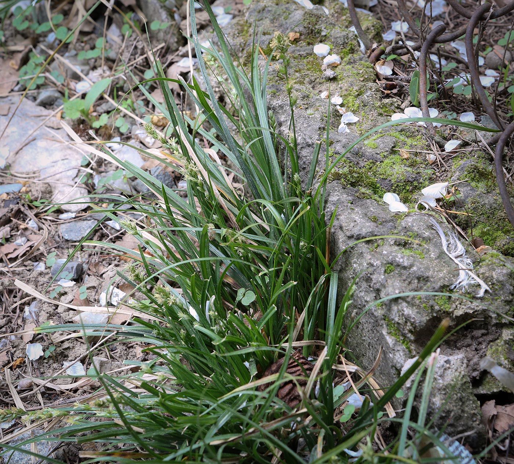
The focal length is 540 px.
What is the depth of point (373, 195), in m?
0.43
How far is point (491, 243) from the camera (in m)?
0.40
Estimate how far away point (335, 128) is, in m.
0.48
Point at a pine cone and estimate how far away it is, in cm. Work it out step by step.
Location: (290, 385)
Opposite edges: (280, 398), (301, 351)
Span in pixels = sqrt((301 - 280)**2 + (398 - 351)**2) = 51 px
Real span ~ 3.6 cm
Distance = focal length * real span / span in pixels = 540 * 3.6 / 51 = 38.1 cm
